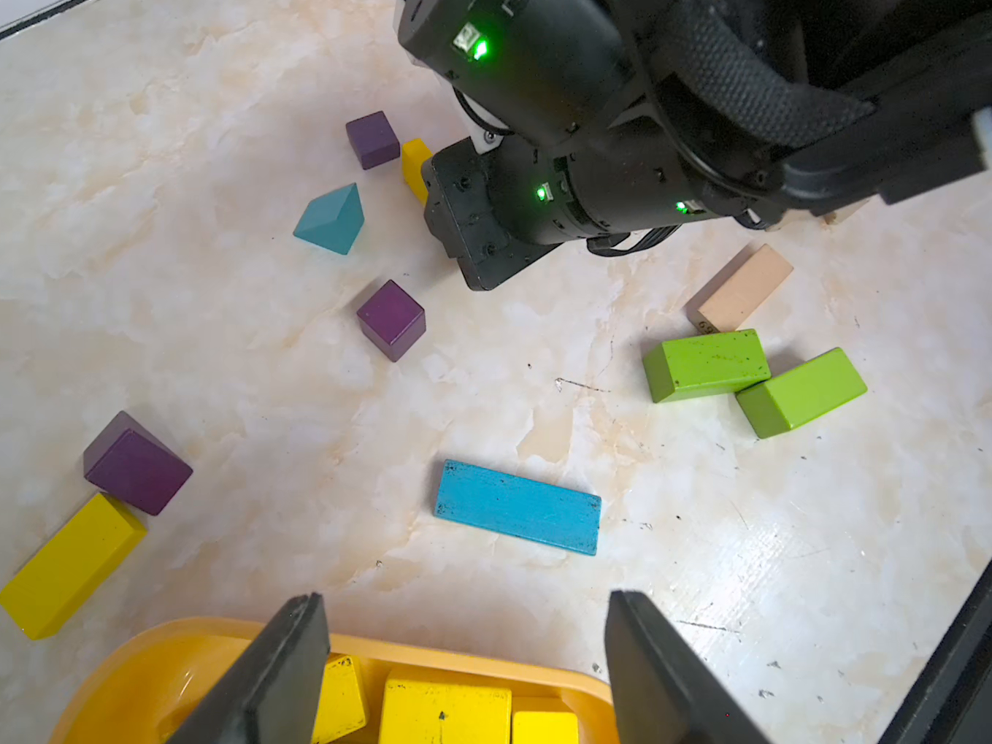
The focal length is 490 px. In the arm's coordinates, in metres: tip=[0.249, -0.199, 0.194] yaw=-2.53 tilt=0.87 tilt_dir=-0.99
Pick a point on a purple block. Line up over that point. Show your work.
Purple block: pixel (134, 462)
Going straight down, the gripper lands at: (450, 588)
Offset right in the picture: about -0.167 m
Offset up in the picture: about 0.058 m
Picture right, in the arm's axes = (cos(yaw), sin(yaw)) = (cos(-2.53), sin(-2.53)) = (-0.819, -0.574)
Picture up, in the arm's axes = (-sin(yaw), cos(yaw)) = (0.574, -0.819)
Move = offset right * picture right + offset up * picture up = -0.167 * (-0.819, -0.574) + 0.058 * (0.574, -0.819) = (0.170, 0.048) m
New position = tip + move = (0.249, -0.199) + (0.170, 0.048) = (0.419, -0.151) m
Distance to move = sqrt(0.170^2 + 0.048^2) = 0.177 m
Lined up already (within 0.02 m)? 0.177 >= 0.02, so no
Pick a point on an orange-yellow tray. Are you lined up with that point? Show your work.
Orange-yellow tray: pixel (119, 687)
Going straight down, the gripper lands at: (450, 588)
Offset right in the picture: about -0.134 m
Offset up in the picture: about -0.032 m
Picture right, in the arm's axes = (cos(yaw), sin(yaw)) = (cos(-2.53), sin(-2.53)) = (-0.819, -0.574)
Picture up, in the arm's axes = (-sin(yaw), cos(yaw)) = (0.574, -0.819)
Move = offset right * picture right + offset up * picture up = -0.134 * (-0.819, -0.574) + (-0.032) * (0.574, -0.819) = (0.091, 0.103) m
New position = tip + move = (0.249, -0.199) + (0.091, 0.103) = (0.340, -0.096) m
Distance to move = sqrt(0.091^2 + 0.103^2) = 0.137 m
Lined up (within 0.02 m)? 0.137 >= 0.02, so no
